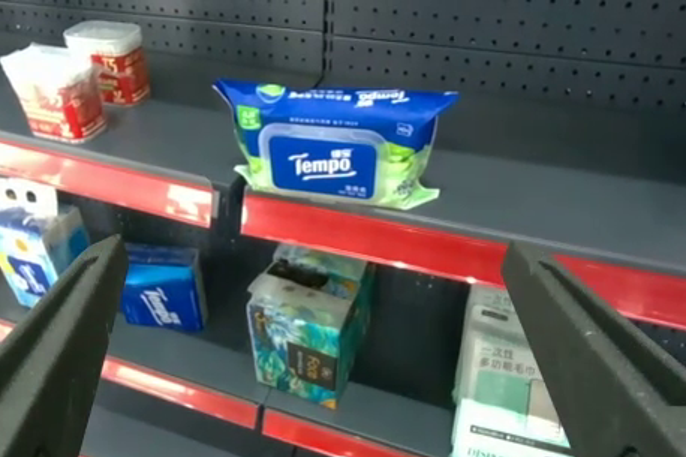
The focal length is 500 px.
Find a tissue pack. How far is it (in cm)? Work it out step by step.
Position in the image: (164, 294)
Endpoints: (162, 325), (168, 248)
Size in the image = sqrt((168 - 162)**2 + (325 - 248)**2) = 77 px
Actual size ~ 13.0 cm
Distance from the camera = focal length * actual size / size in the image = 500 * 13.0 / 77 = 84.4 cm
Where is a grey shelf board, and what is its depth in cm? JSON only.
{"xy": [167, 140], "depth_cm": 54.0}
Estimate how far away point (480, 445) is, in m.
0.66
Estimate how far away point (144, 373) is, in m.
0.77
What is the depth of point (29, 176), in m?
0.56
